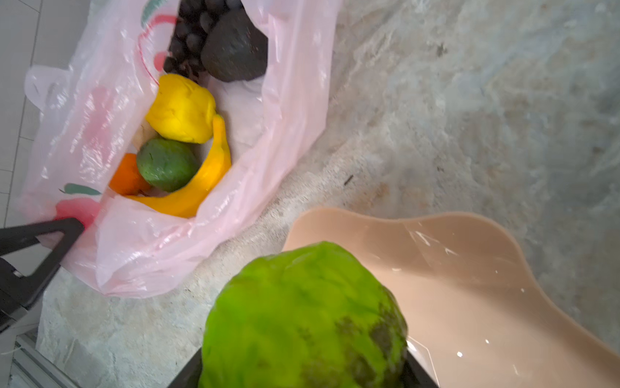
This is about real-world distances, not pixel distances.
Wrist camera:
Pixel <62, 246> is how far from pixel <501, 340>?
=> 37.1 cm
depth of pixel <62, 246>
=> 22.6 cm
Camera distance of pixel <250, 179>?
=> 17.1 cm
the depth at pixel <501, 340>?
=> 15.8 cm
